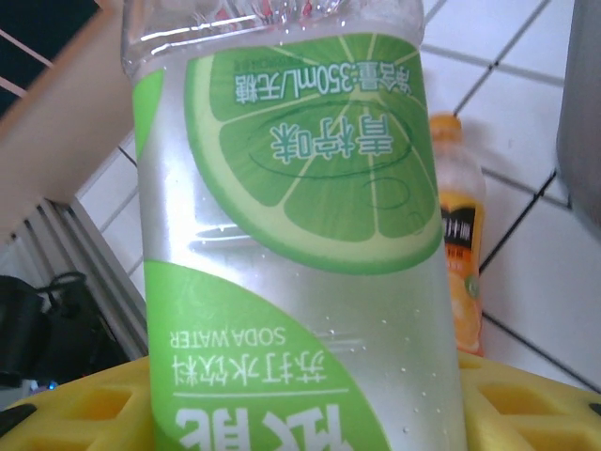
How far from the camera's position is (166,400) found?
0.06m

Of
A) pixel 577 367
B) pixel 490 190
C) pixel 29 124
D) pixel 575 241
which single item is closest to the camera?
pixel 577 367

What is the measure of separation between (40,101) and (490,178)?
1.946ft

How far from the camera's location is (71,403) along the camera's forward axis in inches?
2.55

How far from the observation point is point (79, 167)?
23.78 inches

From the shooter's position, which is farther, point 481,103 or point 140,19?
point 481,103

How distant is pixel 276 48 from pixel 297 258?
33 mm

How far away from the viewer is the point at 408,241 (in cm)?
5.6

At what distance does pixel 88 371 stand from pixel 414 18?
1.434 ft

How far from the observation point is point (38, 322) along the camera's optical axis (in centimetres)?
33.4

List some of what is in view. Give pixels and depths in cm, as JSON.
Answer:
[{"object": "orange bottle", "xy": [461, 255], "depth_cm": 23.5}, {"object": "green bottle", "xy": [291, 235], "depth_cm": 5.6}]

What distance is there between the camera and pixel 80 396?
0.07 meters

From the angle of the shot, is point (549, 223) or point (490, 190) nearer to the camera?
point (549, 223)

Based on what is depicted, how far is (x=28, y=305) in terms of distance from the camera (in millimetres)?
320

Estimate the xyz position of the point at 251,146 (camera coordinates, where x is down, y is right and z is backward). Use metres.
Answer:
(-0.013, -0.008, -0.057)

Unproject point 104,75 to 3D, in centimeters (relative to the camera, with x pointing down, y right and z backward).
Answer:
(-23.6, -30.0, -56.4)

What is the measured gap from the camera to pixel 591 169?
0.698 feet

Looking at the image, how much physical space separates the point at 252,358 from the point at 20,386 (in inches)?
15.50
